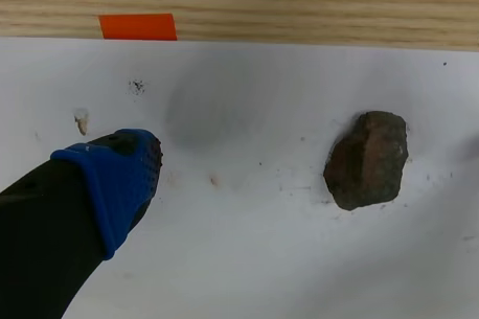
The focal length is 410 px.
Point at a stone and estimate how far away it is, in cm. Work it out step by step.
Position in the image: (365, 159)
Opposite edges: (355, 208), (378, 111)
Span in pixels = √((378 - 355)² + (208 - 111)²) = 100 px
True span ≈ 2.8 cm
Distance from the camera = focal length × true span / span in pixels = 410 × 2.8 / 100 = 11.5 cm
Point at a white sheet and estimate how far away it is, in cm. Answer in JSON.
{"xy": [255, 304], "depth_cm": 15.5}
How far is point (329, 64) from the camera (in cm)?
11.2
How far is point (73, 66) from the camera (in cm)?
11.4
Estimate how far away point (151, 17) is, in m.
0.107
